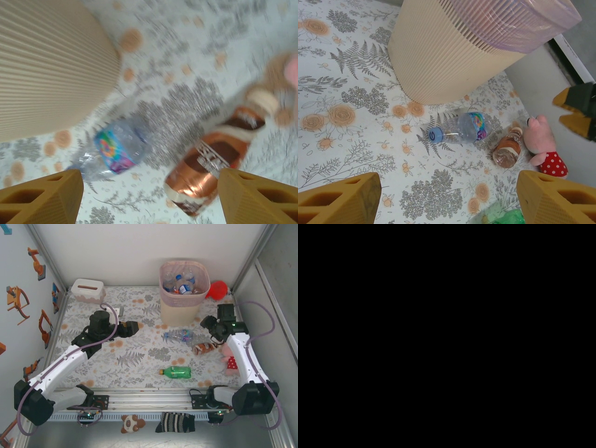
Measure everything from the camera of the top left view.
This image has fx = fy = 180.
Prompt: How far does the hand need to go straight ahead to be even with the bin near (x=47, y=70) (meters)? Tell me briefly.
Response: The approach-axis offset between the TCP and the bin near (x=47, y=70) is 0.107m.

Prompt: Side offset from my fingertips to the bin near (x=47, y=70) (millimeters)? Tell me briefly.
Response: To be in line with the bin near (x=47, y=70), the fingertips should slide 99mm left.

